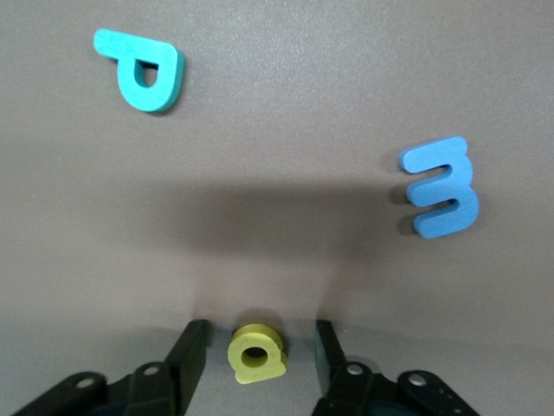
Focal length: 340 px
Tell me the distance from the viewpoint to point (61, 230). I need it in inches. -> ~5.7 inches
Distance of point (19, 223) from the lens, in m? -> ~0.145 metres
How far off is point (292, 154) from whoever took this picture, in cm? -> ~13.3 centimetres
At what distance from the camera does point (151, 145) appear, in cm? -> ~13.5 centimetres
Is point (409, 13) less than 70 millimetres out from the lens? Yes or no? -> no
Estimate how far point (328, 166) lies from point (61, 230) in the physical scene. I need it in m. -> ~0.118 metres
